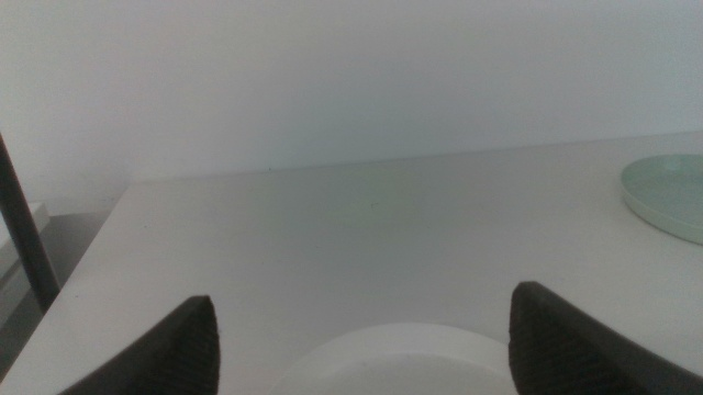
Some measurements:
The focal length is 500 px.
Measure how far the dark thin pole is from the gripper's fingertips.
0.400 m

